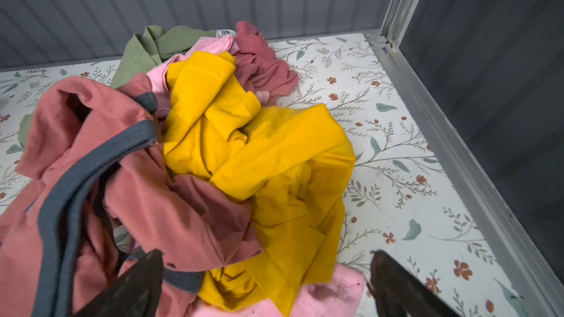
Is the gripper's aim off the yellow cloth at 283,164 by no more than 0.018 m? nope
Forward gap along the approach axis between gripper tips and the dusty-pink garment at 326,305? In the gripper's forward direction, the gap from the tips to the dusty-pink garment at 326,305 measures 0.043 m.
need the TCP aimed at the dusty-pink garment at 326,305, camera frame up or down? To be aimed dead at the dusty-pink garment at 326,305, I should move in my camera view down.
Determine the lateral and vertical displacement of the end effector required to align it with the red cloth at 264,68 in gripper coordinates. To line the gripper up with the red cloth at 264,68 in its own frame, it should move 0.001 m left and 0.035 m up.
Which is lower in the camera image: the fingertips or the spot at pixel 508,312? The spot at pixel 508,312 is lower in the camera image.
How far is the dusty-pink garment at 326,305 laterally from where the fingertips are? I need to move sideways to line up with the dusty-pink garment at 326,305, and the move is 0.054 m right.
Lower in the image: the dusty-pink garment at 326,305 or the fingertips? In the image, the dusty-pink garment at 326,305 appears lower than the fingertips.
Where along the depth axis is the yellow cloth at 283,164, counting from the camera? The distance from the camera to the yellow cloth at 283,164 is 0.207 m.
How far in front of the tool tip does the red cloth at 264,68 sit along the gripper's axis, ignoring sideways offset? Along the gripper's pointing direction, the red cloth at 264,68 lies ahead of the fingertips by 0.293 m.
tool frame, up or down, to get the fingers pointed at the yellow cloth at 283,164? To aim directly at the yellow cloth at 283,164, the end effector must shift, in its own frame, down.
